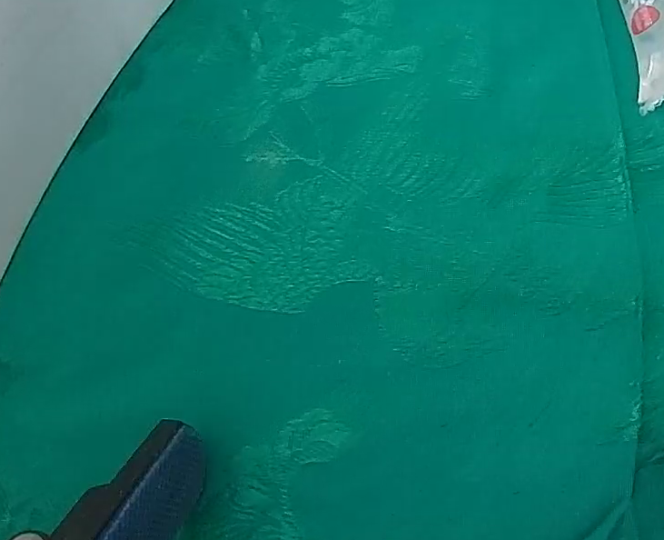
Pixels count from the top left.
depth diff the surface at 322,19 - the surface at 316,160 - 4.1 centimetres.
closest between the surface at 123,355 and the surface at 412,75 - The surface at 123,355.
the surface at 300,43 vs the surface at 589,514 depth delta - 9.7 centimetres.
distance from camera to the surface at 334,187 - 15.2 centimetres.
